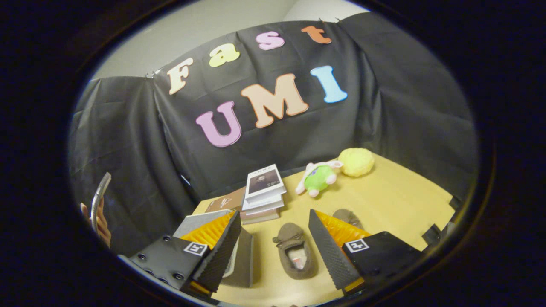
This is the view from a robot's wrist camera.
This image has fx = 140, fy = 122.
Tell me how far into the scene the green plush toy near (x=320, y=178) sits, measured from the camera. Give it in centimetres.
53.9
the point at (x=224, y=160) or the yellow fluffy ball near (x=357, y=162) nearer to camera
yellow fluffy ball near (x=357, y=162)
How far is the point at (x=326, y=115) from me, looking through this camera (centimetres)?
83.1
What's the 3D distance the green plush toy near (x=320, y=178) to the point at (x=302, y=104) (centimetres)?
57.4
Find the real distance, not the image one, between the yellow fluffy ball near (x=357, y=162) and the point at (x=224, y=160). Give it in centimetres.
88.1
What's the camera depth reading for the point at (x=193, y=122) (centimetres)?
92.1
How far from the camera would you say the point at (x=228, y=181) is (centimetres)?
106.3
